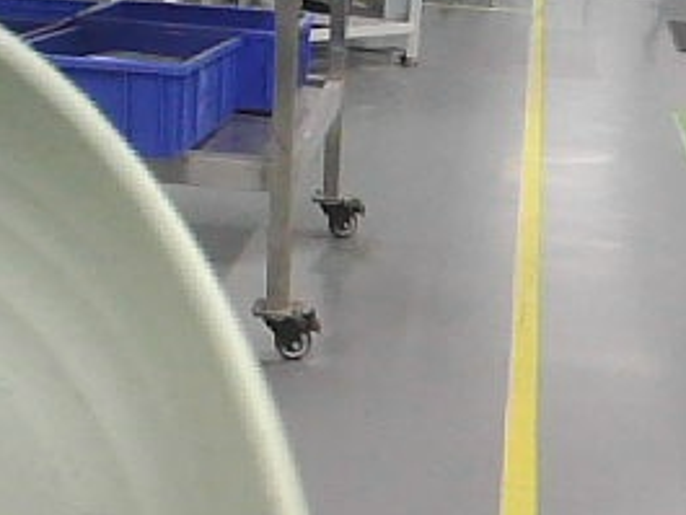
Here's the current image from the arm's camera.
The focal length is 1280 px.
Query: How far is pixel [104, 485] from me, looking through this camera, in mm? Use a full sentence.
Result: The distance between the lens and pixel [104, 485] is 148 mm.
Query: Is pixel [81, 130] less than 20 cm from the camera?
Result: Yes
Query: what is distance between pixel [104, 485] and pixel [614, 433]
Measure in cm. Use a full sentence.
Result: Measured in 3D, the distance from pixel [104, 485] to pixel [614, 433] is 216.9 cm.
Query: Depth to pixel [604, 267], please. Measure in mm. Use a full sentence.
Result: The camera sees pixel [604, 267] at a depth of 3007 mm.
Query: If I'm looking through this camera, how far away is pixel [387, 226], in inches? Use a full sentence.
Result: In camera coordinates, pixel [387, 226] has a depth of 125.0 in.
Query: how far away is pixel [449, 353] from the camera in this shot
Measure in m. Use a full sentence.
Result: Measured from the camera, pixel [449, 353] is 2.513 m away.
